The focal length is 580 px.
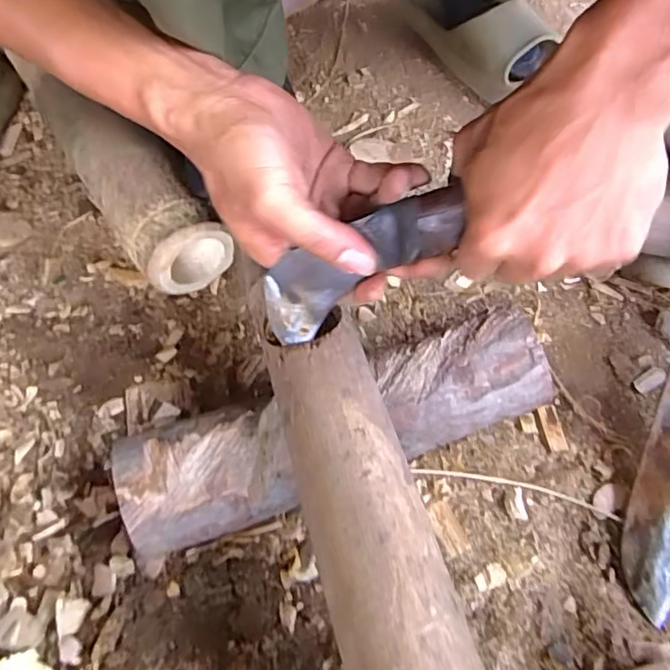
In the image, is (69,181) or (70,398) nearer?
(70,398)

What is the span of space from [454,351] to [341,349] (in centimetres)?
8.0

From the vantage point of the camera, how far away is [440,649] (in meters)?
0.259

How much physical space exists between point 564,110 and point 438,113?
1.136 ft

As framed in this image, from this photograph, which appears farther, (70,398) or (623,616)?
(70,398)

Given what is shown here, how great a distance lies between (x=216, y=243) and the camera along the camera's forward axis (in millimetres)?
464

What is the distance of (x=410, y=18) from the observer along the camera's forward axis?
0.572m

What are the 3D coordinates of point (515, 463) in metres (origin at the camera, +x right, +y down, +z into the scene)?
(0.124, 0.086, 0.390)

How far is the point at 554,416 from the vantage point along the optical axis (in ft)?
1.296

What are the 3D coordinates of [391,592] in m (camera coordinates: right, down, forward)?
(0.028, 0.112, 0.270)

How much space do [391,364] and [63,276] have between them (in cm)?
30.2

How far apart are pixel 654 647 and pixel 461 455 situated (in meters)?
0.151

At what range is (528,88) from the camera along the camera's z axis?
0.227 meters

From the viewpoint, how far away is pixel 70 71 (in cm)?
28.3

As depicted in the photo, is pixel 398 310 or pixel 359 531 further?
pixel 398 310

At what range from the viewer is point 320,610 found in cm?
38.0

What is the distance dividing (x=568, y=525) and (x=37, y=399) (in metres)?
0.381

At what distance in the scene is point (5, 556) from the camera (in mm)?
419

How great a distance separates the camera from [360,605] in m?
0.273

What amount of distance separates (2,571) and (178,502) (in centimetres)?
13.2

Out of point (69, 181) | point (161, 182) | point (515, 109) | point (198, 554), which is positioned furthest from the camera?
point (69, 181)

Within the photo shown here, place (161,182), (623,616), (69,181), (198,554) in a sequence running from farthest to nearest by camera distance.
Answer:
(69,181)
(161,182)
(198,554)
(623,616)

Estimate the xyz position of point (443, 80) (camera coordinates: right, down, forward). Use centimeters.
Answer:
(11.2, -26.2, 55.8)
